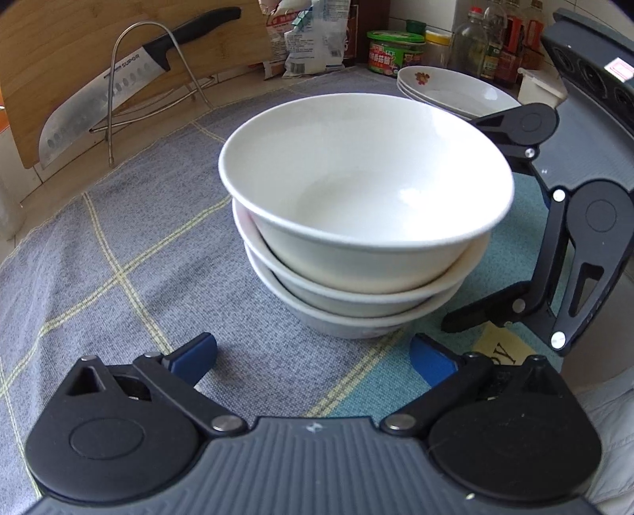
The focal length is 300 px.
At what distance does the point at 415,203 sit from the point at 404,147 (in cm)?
3.1

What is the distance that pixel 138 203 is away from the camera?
0.223 m

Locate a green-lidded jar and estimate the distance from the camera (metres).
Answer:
(394,52), 0.382 metres

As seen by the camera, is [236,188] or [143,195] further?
[143,195]

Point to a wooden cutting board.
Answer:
(60,60)

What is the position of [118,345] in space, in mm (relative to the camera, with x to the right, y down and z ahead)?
(-119, 48, 147)

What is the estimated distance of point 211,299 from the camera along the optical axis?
0.169 metres

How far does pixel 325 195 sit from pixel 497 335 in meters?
0.133

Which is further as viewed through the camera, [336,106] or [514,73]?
[514,73]

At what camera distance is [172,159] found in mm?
259

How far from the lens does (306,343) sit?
15.3cm

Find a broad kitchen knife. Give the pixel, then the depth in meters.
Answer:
(102, 90), 0.217 meters

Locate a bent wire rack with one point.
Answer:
(159, 71)

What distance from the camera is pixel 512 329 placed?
6.07 inches

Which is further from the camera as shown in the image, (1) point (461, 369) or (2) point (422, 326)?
(2) point (422, 326)

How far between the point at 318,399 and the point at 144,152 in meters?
0.305

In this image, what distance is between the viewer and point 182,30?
0.759 feet

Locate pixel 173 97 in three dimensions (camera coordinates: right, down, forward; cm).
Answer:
(-20.9, -25.1, 35.1)

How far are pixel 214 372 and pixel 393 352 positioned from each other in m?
0.095

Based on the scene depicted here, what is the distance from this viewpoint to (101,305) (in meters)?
0.163

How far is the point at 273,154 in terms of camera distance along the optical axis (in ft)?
0.431
